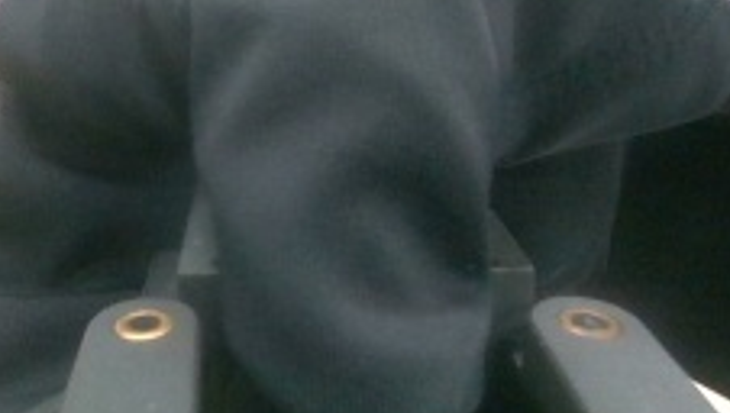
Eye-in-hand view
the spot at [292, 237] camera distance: 0.072 meters
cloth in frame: Yes
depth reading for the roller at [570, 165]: No roller in this image
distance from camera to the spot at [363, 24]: 0.071 meters
